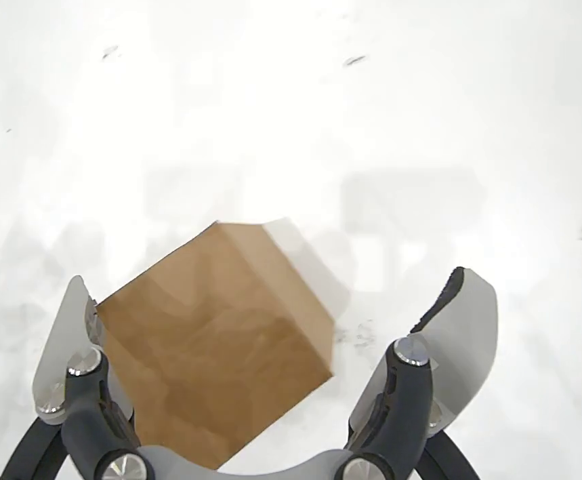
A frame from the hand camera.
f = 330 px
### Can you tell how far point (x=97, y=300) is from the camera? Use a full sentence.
From the viewpoint of this photo, point (x=97, y=300) is 241 millimeters away.

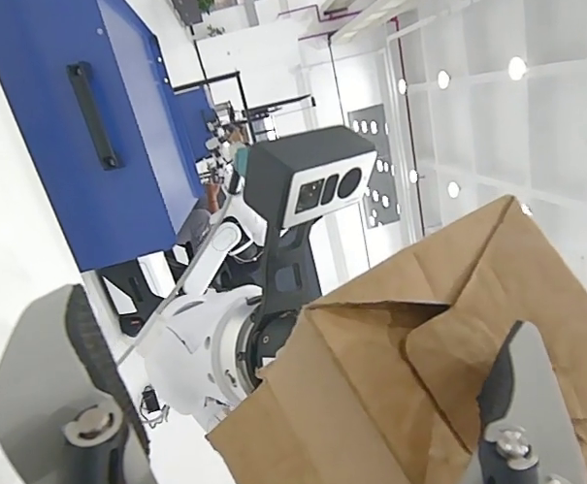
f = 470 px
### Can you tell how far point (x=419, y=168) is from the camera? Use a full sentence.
From the viewpoint of this photo, point (x=419, y=168) is 7401 millimeters away.

